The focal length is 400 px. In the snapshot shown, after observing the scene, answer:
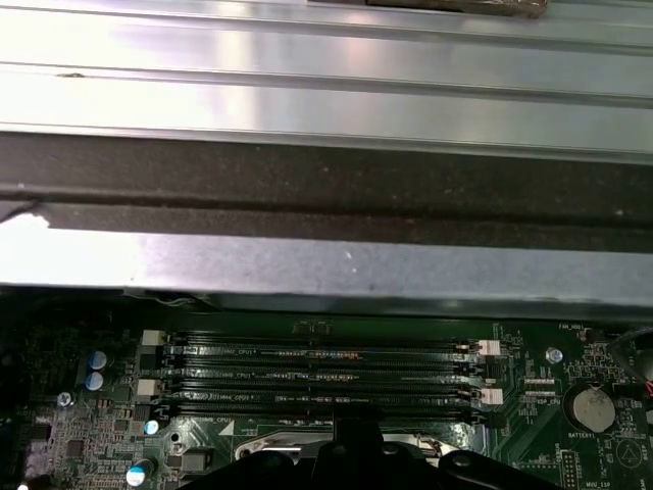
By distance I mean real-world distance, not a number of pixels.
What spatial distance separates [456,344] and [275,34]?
214 millimetres

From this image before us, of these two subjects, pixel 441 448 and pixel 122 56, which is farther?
pixel 122 56

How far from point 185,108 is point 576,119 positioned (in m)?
0.243

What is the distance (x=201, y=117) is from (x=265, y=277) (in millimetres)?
220

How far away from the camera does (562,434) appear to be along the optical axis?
0.188 m

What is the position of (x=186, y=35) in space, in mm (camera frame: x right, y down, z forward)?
(-88, -135, 250)

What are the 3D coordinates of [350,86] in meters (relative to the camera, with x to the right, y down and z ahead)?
(0.015, -0.102, 0.250)

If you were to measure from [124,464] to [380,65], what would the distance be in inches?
10.09

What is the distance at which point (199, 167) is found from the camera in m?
0.048

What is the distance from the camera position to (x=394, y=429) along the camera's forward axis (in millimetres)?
183

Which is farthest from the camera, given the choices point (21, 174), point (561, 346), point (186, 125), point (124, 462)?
point (186, 125)

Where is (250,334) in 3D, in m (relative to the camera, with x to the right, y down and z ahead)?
(-0.036, 0.039, 0.190)

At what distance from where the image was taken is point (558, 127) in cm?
25.0

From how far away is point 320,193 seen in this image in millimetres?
48

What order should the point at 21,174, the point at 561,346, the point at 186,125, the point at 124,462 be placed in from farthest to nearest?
the point at 186,125, the point at 561,346, the point at 124,462, the point at 21,174

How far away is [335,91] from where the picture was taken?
249 mm

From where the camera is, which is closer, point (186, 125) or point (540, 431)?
point (540, 431)

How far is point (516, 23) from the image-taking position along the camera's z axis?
0.265m

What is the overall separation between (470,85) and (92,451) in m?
0.285

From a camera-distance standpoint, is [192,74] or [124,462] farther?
[192,74]

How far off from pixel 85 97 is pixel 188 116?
0.206 feet

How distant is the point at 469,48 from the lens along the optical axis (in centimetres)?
26.0

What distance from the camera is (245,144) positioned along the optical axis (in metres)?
0.050
